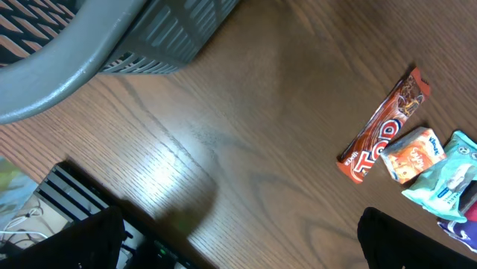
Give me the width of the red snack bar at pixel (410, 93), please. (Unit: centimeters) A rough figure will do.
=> 4 cm
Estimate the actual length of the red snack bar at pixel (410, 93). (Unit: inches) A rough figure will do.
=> 7 in
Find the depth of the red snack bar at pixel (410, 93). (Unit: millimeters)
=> 333 mm
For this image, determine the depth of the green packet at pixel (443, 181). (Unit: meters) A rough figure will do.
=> 0.33 m
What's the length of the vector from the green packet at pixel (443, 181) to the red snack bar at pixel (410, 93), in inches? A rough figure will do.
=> 5 in
